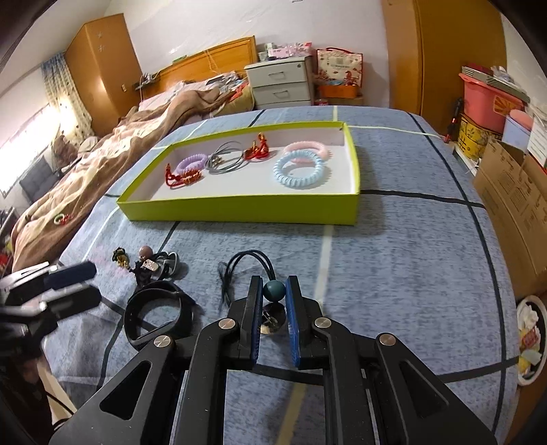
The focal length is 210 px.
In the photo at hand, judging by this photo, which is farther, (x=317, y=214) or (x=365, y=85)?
(x=365, y=85)

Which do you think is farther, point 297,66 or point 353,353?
point 297,66

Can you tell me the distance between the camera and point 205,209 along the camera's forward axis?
0.183 metres

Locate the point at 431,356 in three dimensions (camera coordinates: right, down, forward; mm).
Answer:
(98, 77, 82)

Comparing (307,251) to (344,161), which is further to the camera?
(344,161)

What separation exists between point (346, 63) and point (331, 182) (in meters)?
1.520

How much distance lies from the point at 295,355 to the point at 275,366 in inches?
1.95

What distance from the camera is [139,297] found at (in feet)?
0.470

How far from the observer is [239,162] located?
0.857 ft

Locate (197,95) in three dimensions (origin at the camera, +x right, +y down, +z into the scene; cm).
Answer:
(-44.7, -80.6, 101.7)

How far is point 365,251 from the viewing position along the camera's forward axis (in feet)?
0.477

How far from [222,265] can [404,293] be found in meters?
0.137

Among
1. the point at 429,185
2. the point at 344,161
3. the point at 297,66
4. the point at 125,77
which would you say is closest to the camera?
the point at 429,185

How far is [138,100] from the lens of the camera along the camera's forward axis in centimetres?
167.1

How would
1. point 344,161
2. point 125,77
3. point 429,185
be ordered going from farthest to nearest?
point 125,77, point 344,161, point 429,185

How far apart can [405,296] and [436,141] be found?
0.892 feet

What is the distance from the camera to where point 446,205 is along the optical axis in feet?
0.500

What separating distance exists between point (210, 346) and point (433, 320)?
0.132m

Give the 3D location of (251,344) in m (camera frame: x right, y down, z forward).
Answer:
(-0.008, 0.042, 0.069)

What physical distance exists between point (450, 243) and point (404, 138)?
191 millimetres

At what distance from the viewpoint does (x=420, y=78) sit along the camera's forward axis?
583 millimetres

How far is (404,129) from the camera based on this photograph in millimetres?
262

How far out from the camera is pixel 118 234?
22.5cm
